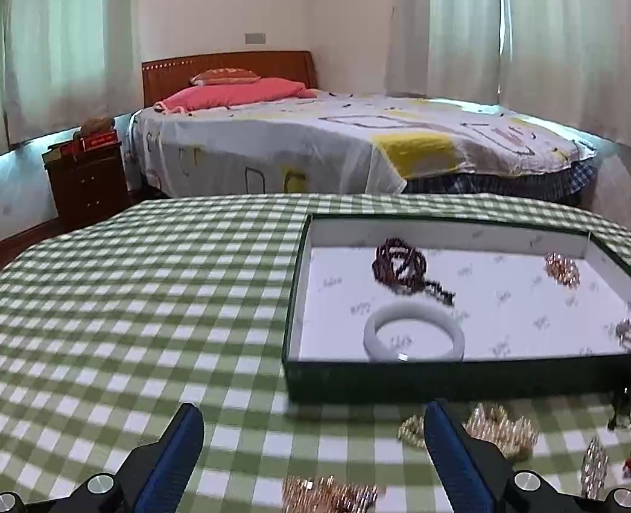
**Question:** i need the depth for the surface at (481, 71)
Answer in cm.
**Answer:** Estimated at 165.7 centimeters.

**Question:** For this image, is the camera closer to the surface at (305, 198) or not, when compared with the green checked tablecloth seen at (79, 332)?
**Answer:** no

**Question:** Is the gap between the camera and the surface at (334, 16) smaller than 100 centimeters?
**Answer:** no

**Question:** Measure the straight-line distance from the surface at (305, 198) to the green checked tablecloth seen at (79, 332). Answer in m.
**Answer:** Around 0.356 meters, point to point.

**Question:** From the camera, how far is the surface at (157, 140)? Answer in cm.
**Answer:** It's about 163.8 centimeters away.

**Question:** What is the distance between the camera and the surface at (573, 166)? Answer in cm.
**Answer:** 126.9 centimeters, roughly.

